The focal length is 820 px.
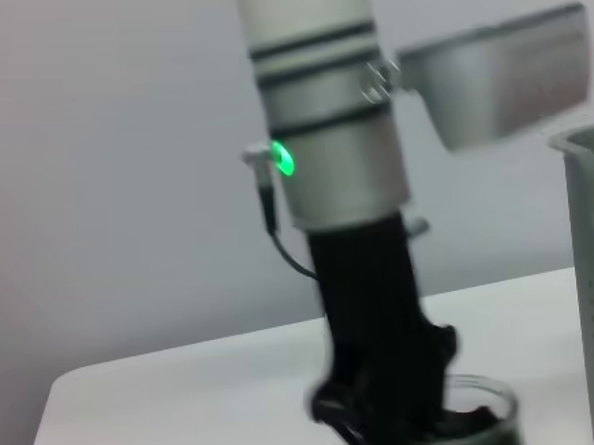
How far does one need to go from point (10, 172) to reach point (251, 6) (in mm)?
445

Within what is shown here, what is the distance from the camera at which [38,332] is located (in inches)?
30.81

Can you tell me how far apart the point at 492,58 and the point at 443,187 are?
46.5 centimetres

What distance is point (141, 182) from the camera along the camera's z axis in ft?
2.52

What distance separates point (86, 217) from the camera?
2.518 ft

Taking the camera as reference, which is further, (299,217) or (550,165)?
(550,165)

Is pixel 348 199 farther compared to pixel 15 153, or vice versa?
pixel 15 153

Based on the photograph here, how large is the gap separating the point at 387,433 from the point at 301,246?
0.42 meters

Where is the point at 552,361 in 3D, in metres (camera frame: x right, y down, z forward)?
(0.193, 0.105, 0.618)

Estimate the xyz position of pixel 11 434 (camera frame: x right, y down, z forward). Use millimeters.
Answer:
(-268, 201, 799)

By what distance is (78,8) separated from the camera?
730 millimetres

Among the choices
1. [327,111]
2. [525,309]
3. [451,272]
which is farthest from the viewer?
[451,272]

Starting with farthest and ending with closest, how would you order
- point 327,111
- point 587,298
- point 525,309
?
point 525,309
point 587,298
point 327,111

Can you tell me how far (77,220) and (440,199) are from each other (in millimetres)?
348

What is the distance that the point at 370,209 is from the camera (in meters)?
0.38

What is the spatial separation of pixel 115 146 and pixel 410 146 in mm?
279

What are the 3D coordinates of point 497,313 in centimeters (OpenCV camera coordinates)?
(17.7, 8.0, 72.3)

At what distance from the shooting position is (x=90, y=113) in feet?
2.46

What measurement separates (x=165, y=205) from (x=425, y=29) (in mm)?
294

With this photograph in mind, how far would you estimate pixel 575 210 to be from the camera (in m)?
0.43

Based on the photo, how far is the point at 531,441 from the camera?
1.695ft

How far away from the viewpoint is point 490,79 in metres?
0.36
